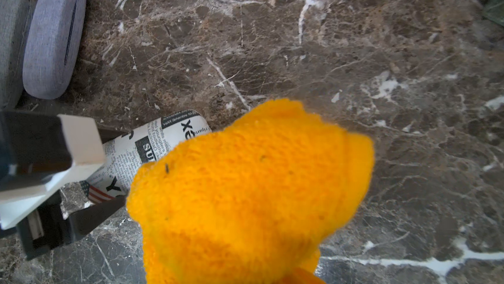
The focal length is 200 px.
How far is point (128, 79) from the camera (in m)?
0.26
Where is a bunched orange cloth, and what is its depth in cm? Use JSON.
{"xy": [249, 188], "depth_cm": 6.6}
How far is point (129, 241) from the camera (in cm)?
24.2
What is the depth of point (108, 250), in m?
0.25
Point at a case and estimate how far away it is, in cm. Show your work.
Position in the image: (156, 146)
Edge pixels: (84, 191), (194, 110)
Span in the image = sqrt((194 - 84)**2 + (191 - 110)**2) = 137 px
Physical span ~ 14.9 cm
Depth = focal length * physical span / span in the image = 200 * 14.9 / 137 = 21.8 cm
